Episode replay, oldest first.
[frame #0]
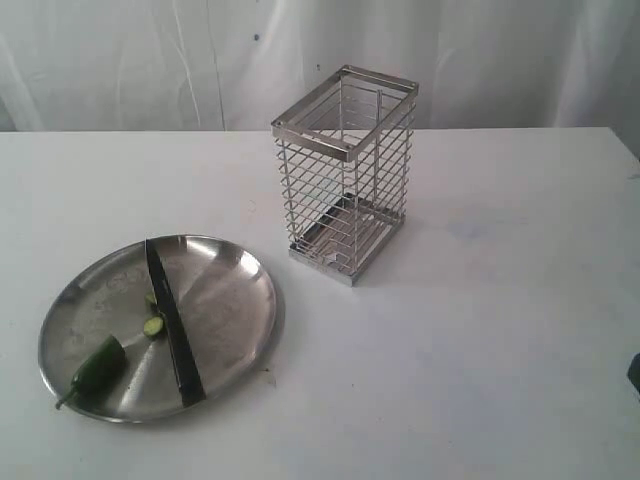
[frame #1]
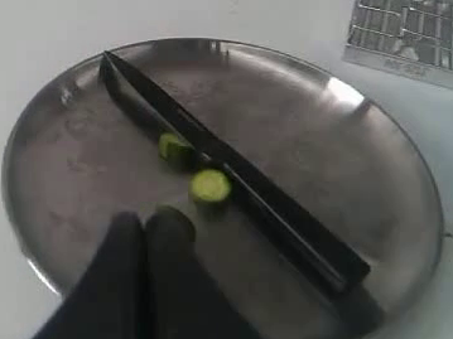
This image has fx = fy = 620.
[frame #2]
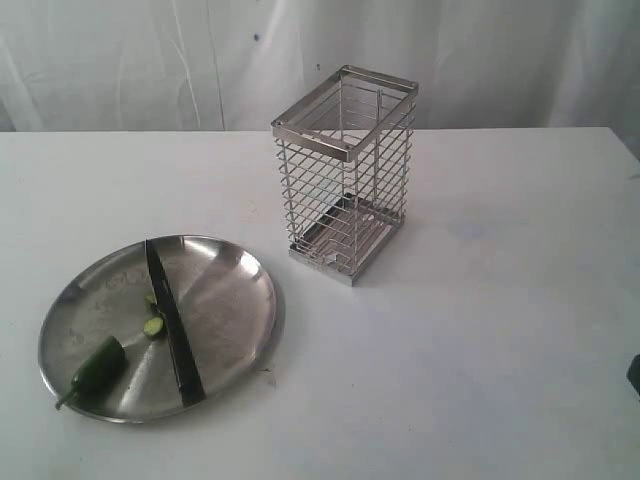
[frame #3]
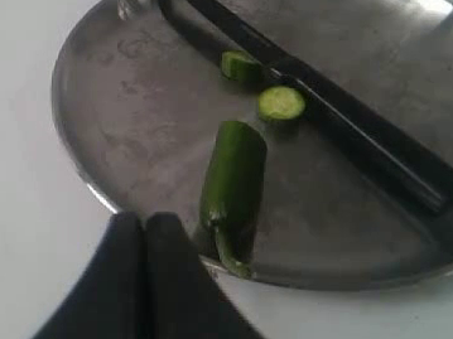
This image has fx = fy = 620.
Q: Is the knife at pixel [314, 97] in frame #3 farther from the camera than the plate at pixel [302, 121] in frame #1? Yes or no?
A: no
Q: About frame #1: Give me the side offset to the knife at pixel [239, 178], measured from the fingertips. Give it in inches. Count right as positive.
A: 2.3
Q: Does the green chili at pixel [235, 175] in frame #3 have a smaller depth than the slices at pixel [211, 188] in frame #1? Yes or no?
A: yes
